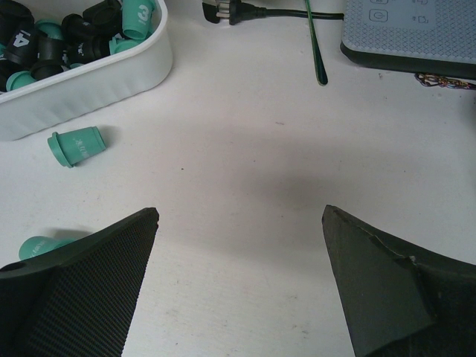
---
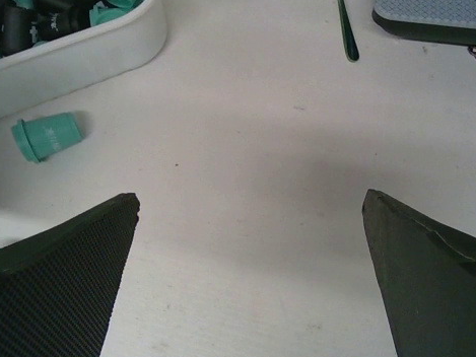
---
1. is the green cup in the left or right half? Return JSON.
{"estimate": "left"}
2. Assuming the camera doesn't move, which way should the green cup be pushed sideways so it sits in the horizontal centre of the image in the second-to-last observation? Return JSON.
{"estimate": "right"}
